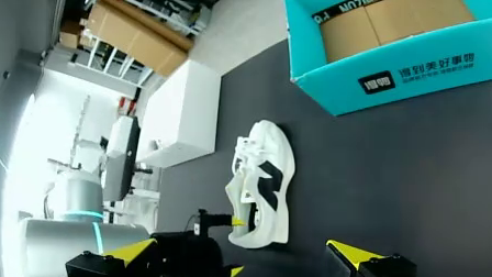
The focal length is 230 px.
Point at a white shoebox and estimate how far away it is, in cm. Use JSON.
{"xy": [179, 125], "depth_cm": 65.8}
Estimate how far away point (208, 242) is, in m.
0.342
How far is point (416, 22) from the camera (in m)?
0.319
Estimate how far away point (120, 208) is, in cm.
349.2
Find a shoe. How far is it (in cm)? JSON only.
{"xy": [265, 162], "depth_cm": 48.6}
